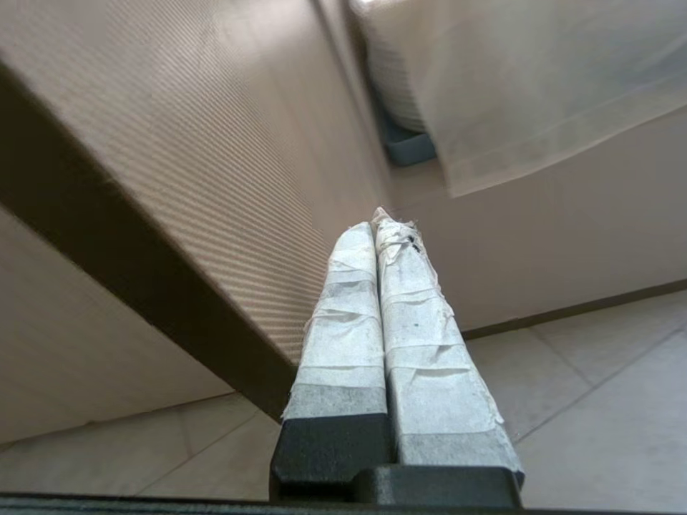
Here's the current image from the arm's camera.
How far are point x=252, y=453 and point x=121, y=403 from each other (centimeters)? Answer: 32.2
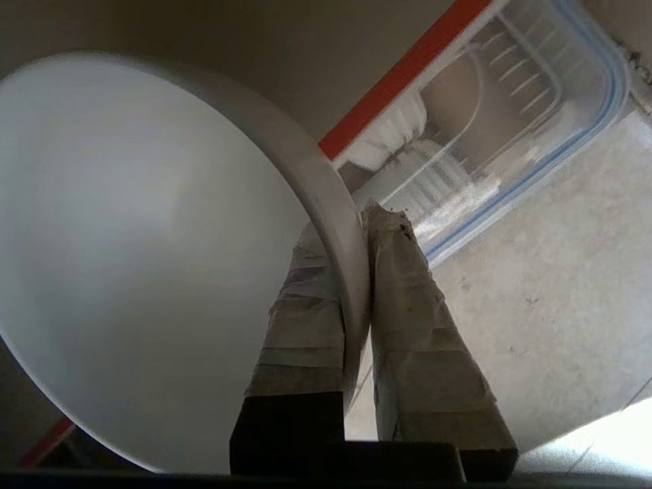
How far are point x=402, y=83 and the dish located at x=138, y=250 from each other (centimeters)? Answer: 11.9
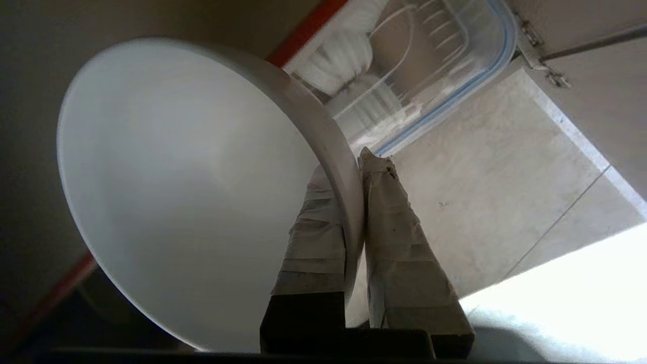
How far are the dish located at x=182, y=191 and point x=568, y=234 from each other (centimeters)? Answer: 68.6
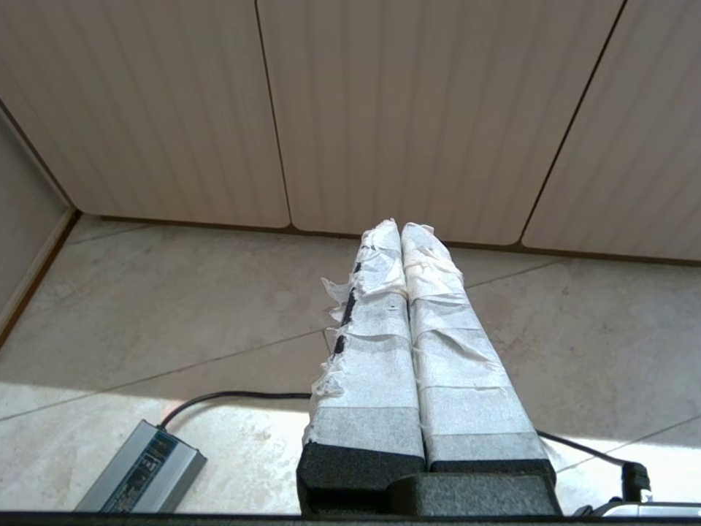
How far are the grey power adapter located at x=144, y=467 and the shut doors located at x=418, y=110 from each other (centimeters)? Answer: 63.0
